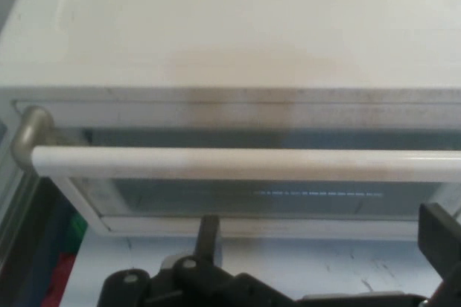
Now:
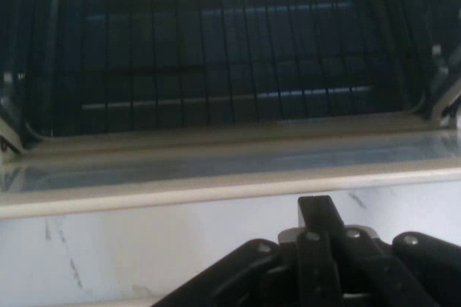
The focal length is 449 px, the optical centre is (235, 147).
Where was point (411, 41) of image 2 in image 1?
hidden
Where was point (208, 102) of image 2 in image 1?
[254, 194]
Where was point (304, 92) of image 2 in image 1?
[331, 194]
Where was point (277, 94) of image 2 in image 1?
[308, 193]
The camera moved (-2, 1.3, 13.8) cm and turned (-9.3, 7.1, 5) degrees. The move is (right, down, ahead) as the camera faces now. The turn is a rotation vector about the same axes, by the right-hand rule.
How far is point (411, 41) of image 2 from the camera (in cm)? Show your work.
In image 1: hidden, so can't triangulate
Estimated depth ≈ 45.7 cm
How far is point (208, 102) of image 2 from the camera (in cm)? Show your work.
In image 1: (254, 194)
Lens distortion: small
Corrected for the turn = (254, 194) rotated by (9.3, -7.1, -5) degrees = (199, 122)
Parallax in y = 122 − 102 = 20 px
Pixels from centre = 122 − 147 = -25 px
Depth = (focal length × move down − pixels from centre × move ahead) / parallax = (449 × 1.3 − (-25) × 13.8) / 20 = (583.7 − (-345)) / 20 = 928.7 / 20 = 46.4 cm
